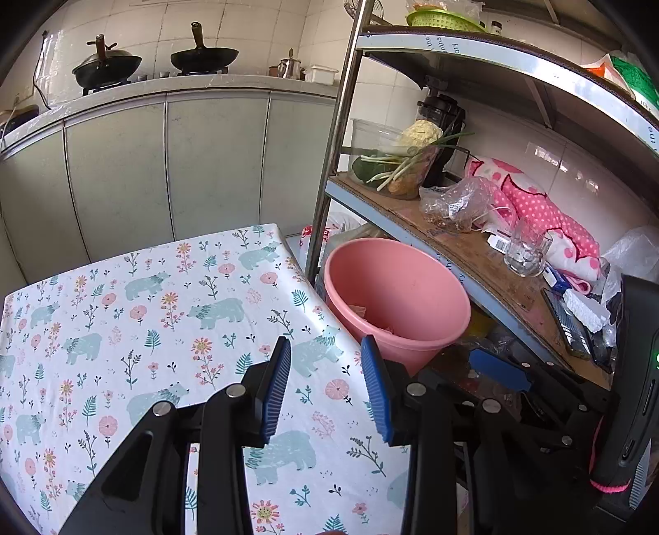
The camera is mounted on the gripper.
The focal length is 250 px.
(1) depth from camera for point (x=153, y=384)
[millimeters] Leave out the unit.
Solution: 180
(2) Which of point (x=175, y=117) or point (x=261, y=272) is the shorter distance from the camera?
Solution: point (x=261, y=272)
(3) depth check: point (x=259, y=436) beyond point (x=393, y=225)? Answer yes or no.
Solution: no
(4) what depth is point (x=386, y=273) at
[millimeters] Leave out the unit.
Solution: 461
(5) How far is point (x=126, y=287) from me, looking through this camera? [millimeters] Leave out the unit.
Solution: 253
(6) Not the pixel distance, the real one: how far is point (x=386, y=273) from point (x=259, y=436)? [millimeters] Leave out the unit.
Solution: 421
